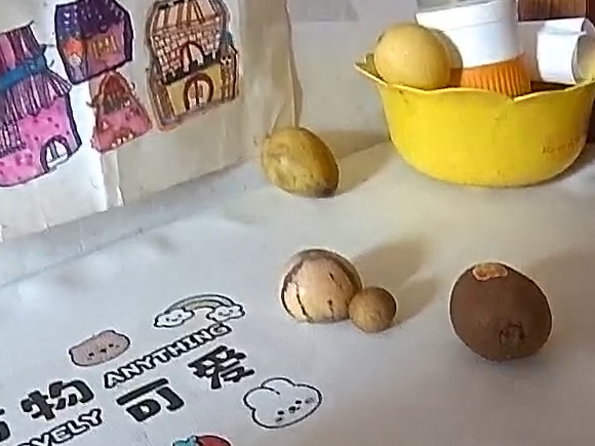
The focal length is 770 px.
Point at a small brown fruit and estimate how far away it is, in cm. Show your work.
Pixel: (499, 310)
Edges: (449, 311), (550, 311)
Span in the image = 550 - 449 = 101 px
True span ≈ 5.6 cm
Depth = focal length * true span / span in the image = 770 * 5.6 / 101 = 42.7 cm
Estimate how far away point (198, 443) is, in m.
0.400
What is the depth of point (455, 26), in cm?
55.6
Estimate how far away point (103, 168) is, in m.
0.567
